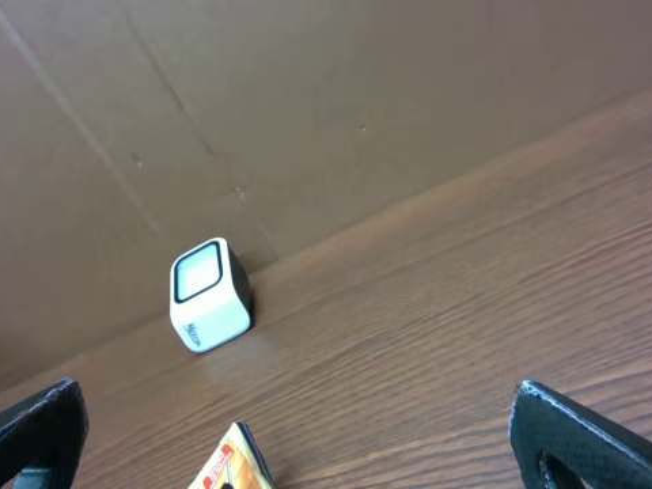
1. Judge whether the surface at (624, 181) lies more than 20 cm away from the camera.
Yes.
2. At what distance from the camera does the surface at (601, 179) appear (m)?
0.447
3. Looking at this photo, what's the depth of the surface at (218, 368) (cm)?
49.2
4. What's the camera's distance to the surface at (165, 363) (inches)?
22.2
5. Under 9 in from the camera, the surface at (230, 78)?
No.
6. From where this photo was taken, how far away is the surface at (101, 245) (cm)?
66.2
